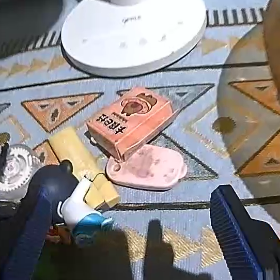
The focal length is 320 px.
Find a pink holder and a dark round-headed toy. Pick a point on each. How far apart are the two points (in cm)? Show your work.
Pink holder: at (147, 166), depth ≈ 22.1 cm
Dark round-headed toy: at (55, 182), depth ≈ 20.2 cm
Offset in the image plane ≈ 6.2 cm
Depth offset = 22.1 - 20.2 = 1.9 cm
Total distance = sqrt(offset in the image plane^2 + depth offset^2) = sqrt(6.2^2 + 1.9^2) = 6.5 cm
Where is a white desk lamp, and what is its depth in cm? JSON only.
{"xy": [132, 21], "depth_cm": 31.9}
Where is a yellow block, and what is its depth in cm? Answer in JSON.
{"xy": [81, 157], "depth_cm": 23.7}
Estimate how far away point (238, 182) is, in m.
0.210
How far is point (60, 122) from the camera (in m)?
0.280
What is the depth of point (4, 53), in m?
0.369
